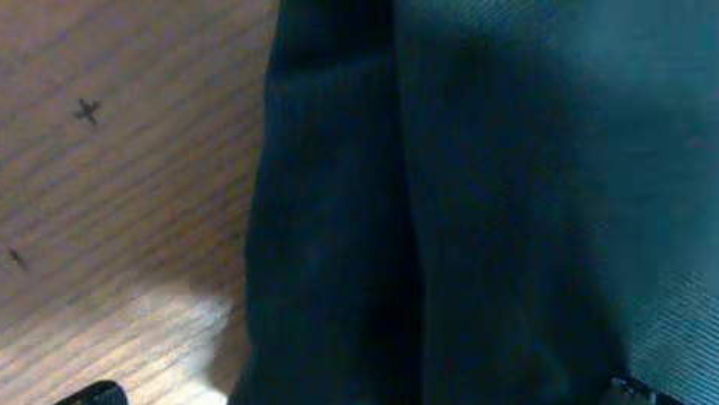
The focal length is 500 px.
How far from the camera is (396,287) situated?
10.3 cm

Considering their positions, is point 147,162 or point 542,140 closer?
point 542,140

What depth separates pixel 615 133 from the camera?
9.5 cm

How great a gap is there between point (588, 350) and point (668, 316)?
0.055ft

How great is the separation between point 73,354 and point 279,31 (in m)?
0.092

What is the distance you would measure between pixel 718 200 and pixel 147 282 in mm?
126

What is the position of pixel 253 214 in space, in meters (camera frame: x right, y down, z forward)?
(-0.023, 0.003, 0.110)

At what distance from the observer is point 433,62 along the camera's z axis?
0.315 feet

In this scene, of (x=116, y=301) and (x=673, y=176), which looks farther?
(x=116, y=301)

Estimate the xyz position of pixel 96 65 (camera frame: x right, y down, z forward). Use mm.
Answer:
(-59, -31, 114)

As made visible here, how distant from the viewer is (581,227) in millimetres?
94

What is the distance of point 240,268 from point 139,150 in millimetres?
36

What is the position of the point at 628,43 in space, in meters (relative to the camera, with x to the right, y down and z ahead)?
(0.052, -0.030, 0.096)

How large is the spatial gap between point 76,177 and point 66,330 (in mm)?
37

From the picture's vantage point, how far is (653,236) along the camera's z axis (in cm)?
9.4

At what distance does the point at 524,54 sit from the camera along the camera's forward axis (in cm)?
9.5

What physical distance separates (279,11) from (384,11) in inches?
0.94

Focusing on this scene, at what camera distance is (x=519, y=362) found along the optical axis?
0.093m

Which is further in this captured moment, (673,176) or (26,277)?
(26,277)

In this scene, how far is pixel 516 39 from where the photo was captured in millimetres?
95

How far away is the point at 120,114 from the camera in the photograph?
4.55 inches
